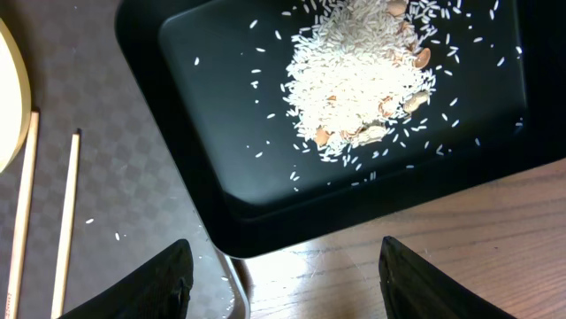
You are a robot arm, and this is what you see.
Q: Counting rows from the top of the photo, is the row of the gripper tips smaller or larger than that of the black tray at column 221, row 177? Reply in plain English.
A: The row number is larger for the gripper tips.
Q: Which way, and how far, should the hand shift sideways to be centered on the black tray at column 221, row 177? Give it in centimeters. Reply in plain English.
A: To line the gripper up with the black tray at column 221, row 177, it needs to move 4.8cm left.
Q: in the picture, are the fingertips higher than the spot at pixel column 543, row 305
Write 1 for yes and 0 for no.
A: 1.
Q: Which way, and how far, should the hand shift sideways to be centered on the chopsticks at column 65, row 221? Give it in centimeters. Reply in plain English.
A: To line the gripper up with the chopsticks at column 65, row 221, it needs to move 18.2cm left.
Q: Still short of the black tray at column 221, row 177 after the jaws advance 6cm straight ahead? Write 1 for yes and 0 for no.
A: 1
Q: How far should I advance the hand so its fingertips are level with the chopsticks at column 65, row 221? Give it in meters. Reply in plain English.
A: The forward distance from the fingertips along the gripper's axis to the chopsticks at column 65, row 221 is 0.123m.
